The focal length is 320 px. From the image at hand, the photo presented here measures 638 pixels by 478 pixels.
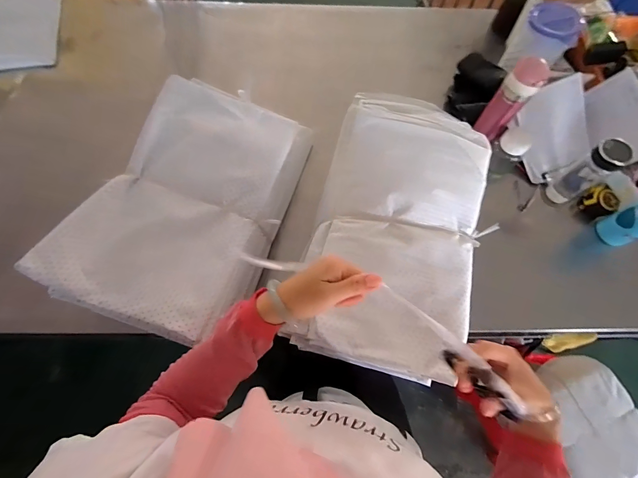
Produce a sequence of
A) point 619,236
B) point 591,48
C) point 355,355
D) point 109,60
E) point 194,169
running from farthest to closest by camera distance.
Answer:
1. point 109,60
2. point 591,48
3. point 619,236
4. point 194,169
5. point 355,355

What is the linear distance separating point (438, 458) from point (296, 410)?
124.0 cm

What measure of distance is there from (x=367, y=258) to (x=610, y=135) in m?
0.696

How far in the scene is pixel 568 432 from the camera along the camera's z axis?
0.910 meters

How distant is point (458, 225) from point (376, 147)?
21.4 centimetres

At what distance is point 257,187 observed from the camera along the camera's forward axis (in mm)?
619

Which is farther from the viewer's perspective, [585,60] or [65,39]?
[65,39]

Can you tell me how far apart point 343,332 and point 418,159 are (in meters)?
0.356

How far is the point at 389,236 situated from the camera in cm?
56.8

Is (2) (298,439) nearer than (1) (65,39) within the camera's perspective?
Yes

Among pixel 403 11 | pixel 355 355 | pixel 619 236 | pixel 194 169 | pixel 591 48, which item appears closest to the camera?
pixel 355 355

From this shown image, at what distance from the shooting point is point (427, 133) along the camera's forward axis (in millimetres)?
624

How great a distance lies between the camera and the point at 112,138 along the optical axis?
1.250 meters

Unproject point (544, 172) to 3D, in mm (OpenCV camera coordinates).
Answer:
(559, -166, 792)

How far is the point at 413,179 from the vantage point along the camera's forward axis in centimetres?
61.7

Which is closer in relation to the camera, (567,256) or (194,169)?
(194,169)

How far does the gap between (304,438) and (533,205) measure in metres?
0.785

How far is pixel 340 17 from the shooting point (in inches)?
36.20

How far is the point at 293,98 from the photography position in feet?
3.218

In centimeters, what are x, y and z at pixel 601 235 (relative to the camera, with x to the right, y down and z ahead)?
(67.4, -0.8, 76.1)

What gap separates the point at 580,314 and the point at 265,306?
89.5 centimetres

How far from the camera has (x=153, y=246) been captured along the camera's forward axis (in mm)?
549

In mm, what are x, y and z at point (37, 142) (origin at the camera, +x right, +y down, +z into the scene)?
(-918, -314, 1039)
